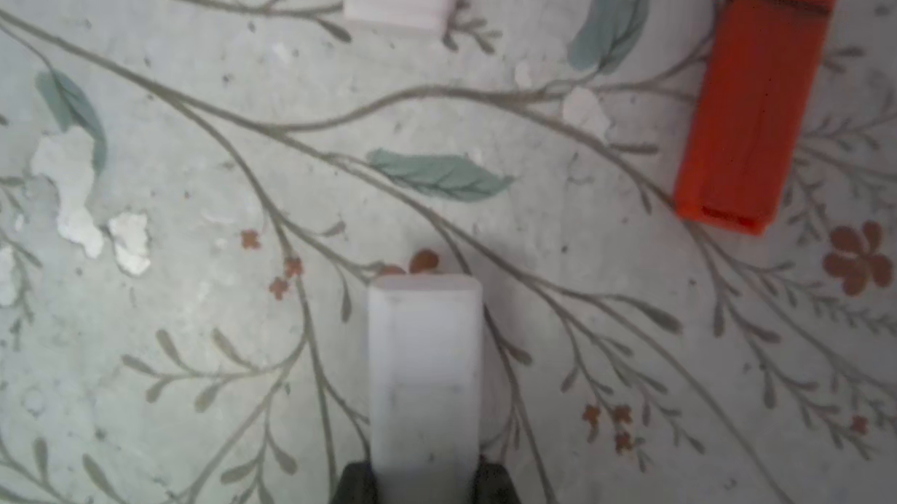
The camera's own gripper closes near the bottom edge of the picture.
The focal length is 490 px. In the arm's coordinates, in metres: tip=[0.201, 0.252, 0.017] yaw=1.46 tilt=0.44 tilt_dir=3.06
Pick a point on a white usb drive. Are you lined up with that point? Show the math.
White usb drive: at (421, 378)
Where the gripper would land: (427, 495)
Error right in the image ≈ -0.002 m
Error up in the image ≈ 0.024 m
Image right, in the arm's axes = (cos(yaw), sin(yaw)) = (cos(1.46), sin(1.46)) = (0.111, 0.994)
Image up, in the arm's axes = (-sin(yaw), cos(yaw)) = (-0.994, 0.111)
Move = error right × image right + error up × image up = -0.002 × (0.111, 0.994) + 0.024 × (-0.994, 0.111) = (-0.024, 0.001) m
Target = tip + move = (0.201, 0.252) + (-0.024, 0.001) = (0.177, 0.253) m
Distance to move = √((-0.024)² + 0.001²) = 0.024 m
Lined up (within 0.02 m)? 0.024 ≥ 0.02, so no
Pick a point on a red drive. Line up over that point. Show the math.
Red drive: at (765, 70)
Where the gripper would land: (427, 495)
Error right in the image ≈ 0.059 m
Error up in the image ≈ 0.075 m
Image right, in the arm's axes = (cos(yaw), sin(yaw)) = (cos(1.46), sin(1.46)) = (0.111, 0.994)
Image up, in the arm's axes = (-sin(yaw), cos(yaw)) = (-0.994, 0.111)
Move = error right × image right + error up × image up = 0.059 × (0.111, 0.994) + 0.075 × (-0.994, 0.111) = (-0.068, 0.067) m
Target = tip + move = (0.201, 0.252) + (-0.068, 0.067) = (0.133, 0.319) m
Distance to move = √((-0.068)² + 0.067²) = 0.095 m
Lined up to begin with (within 0.02 m)? 0.095 ≥ 0.02, so no
